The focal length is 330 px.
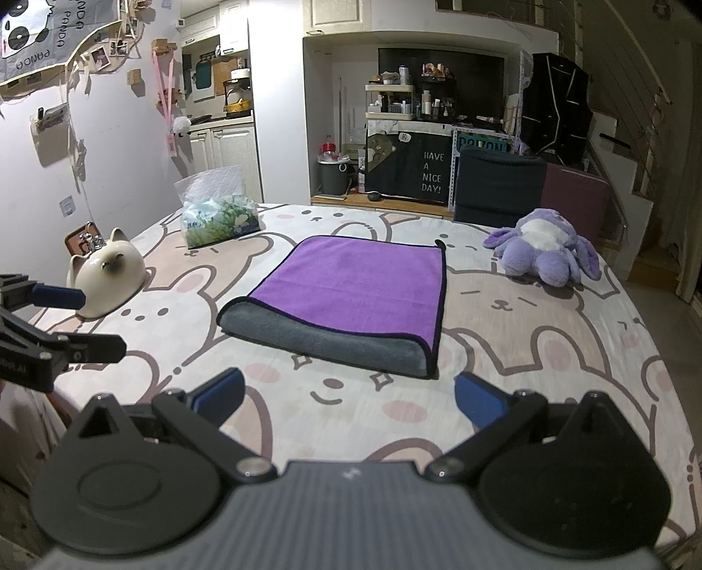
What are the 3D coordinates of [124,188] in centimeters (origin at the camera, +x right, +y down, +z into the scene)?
(-84.3, -40.7, 95.6)

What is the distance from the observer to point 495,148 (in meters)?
1.838

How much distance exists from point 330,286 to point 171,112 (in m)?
1.132

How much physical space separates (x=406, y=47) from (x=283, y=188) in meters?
1.494

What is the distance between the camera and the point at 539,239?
1.735 ft

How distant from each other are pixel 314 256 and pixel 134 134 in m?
0.976

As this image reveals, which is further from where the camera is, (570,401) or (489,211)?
(489,211)

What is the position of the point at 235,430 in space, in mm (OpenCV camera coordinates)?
(-123, 142, 314)

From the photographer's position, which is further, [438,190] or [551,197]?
[438,190]

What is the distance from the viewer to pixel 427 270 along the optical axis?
22.08 inches

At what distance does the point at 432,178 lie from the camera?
2137 mm

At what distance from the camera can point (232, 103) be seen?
225.4cm

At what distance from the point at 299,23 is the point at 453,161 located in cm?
146.1

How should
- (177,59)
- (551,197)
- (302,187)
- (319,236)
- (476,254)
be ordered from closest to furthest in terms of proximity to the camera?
(476,254) < (319,236) < (177,59) < (551,197) < (302,187)

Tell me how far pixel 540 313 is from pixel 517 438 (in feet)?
1.571

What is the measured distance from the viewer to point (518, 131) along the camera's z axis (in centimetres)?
167.5

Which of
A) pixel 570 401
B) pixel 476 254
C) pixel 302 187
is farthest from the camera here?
pixel 302 187

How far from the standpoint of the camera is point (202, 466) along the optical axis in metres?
0.053

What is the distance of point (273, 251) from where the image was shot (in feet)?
2.114

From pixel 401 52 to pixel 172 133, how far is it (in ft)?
6.031

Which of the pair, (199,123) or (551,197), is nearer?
(551,197)

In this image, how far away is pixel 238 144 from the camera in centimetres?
233.0

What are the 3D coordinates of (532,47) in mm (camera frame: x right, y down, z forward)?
(1111, -1530, 1308)
